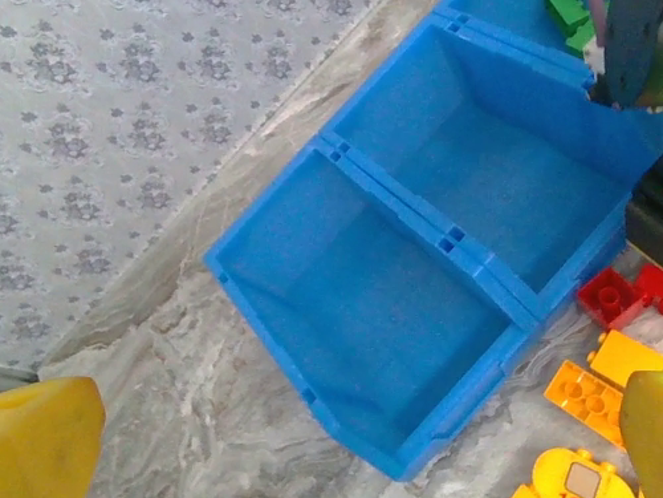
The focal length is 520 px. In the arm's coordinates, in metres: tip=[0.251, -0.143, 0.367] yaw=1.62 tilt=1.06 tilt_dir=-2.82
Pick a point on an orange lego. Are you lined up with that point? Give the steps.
Orange lego: at (585, 396)
Where the gripper would land if lowered straight down: (577, 493)
Error right in the picture ≈ 0.017 m
Error up in the picture ≈ 0.062 m
Picture right, in the arm's axes = (cos(yaw), sin(yaw)) = (cos(1.62), sin(1.62)) = (-0.049, 0.999)
Picture up, in the arm's axes = (-sin(yaw), cos(yaw)) = (-0.999, -0.049)
Move = error right × picture right + error up × picture up = 0.017 × (-0.049, 0.999) + 0.062 × (-0.999, -0.049) = (-0.063, 0.014) m
Target = tip + move = (0.251, -0.143) + (-0.063, 0.014) = (0.188, -0.129) m
Length of the move = √((-0.063)² + 0.014²) = 0.065 m
Lined up (within 0.02 m)? 0.065 ≥ 0.02, so no
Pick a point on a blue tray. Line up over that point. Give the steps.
Blue tray: at (417, 226)
Where the gripper would land if lowered straight down: (577, 493)
Error right in the picture ≈ -0.066 m
Error up in the picture ≈ 0.171 m
Picture right, in the arm's axes = (cos(yaw), sin(yaw)) = (cos(1.62), sin(1.62)) = (-0.049, 0.999)
Picture up, in the arm's axes = (-sin(yaw), cos(yaw)) = (-0.999, -0.049)
Move = error right × picture right + error up × picture up = -0.066 × (-0.049, 0.999) + 0.171 × (-0.999, -0.049) = (-0.168, -0.074) m
Target = tip + move = (0.251, -0.143) + (-0.168, -0.074) = (0.083, -0.217) m
Length of the move = √((-0.168)² + (-0.074)²) = 0.184 m
Lined up already (within 0.02 m)? 0.184 ≥ 0.02, so no
